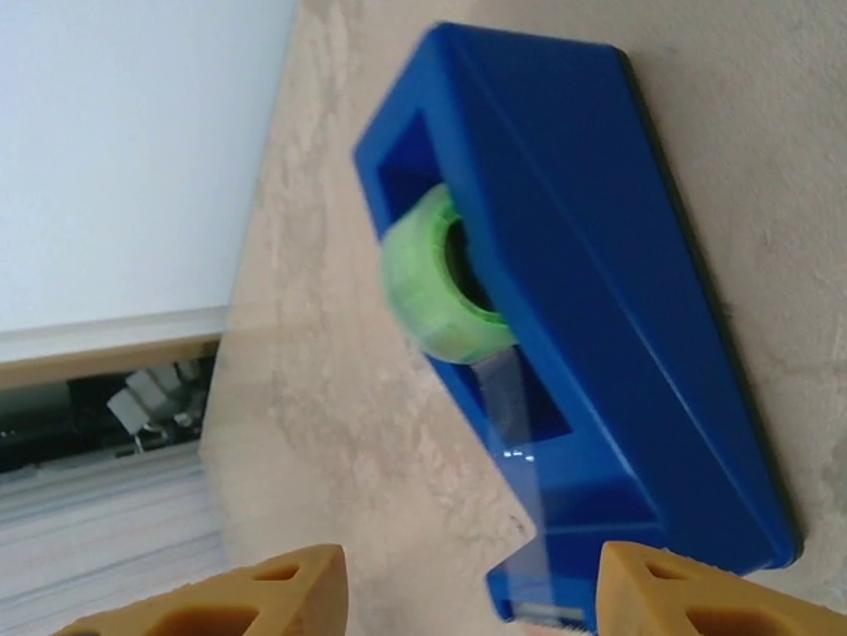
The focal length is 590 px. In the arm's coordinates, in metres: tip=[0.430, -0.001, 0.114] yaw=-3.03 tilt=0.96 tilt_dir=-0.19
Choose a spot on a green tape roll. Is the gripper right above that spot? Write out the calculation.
Green tape roll: pixel (438, 300)
Where the gripper would land: (794, 435)
Gap right in the image ≈ -0.047 m
Gap up in the image ≈ 0.035 m
Image right, in the arm's axes = (cos(yaw), sin(yaw)) = (cos(-3.03), sin(-3.03)) = (-0.994, -0.111)
Image up, in the arm's axes = (-sin(yaw), cos(yaw)) = (0.111, -0.994)
Move = gap right × image right + gap up × image up = -0.047 × (-0.994, -0.111) + 0.035 × (0.111, -0.994) = (0.051, -0.030) m
Goal = tip + move = (0.430, -0.001) + (0.051, -0.030) = (0.481, -0.031) m
Distance to move = √(0.051² + (-0.030)²) = 0.059 m
Lined up (within 0.02 m)? 0.059 ≥ 0.02, so no
